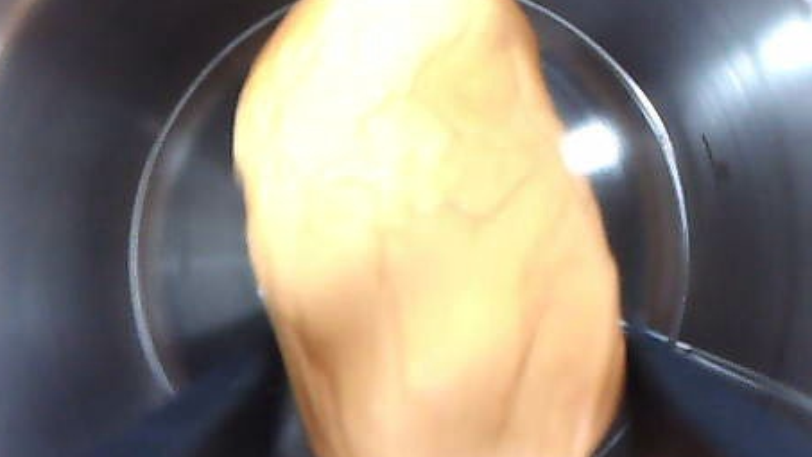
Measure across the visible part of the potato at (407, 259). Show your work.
Actual size ≈ 4.3 cm
Opposite edges: (267, 306), (593, 197)
Size in pixels = √((593 - 267)² + (306 - 197)²) = 344 px
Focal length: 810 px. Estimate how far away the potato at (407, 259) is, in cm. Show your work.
Depth = focal length × actual size / size in pixels = 810 × 4.3 / 344 = 10.1 cm
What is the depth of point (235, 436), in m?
0.099
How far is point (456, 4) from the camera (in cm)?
10.2
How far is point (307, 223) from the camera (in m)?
0.094
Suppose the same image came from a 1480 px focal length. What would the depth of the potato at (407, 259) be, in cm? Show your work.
Depth = focal length × actual size / size in pixels = 1480 × 4.3 / 344 = 18.5 cm
